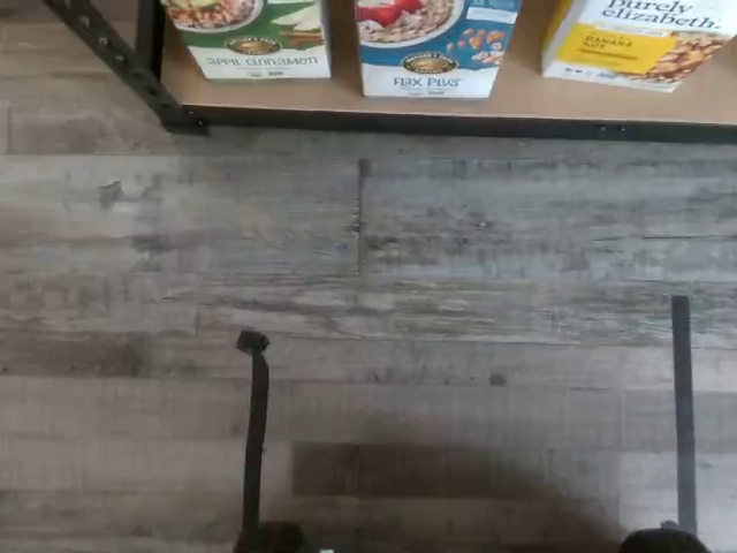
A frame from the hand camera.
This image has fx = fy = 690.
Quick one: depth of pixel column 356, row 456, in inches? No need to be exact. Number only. 30
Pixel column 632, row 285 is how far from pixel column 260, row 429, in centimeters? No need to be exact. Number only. 44
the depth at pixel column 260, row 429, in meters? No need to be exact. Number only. 0.76
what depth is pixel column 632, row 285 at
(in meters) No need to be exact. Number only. 0.76
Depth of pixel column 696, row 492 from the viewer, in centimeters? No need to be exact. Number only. 75
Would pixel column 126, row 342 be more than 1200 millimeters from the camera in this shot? nope
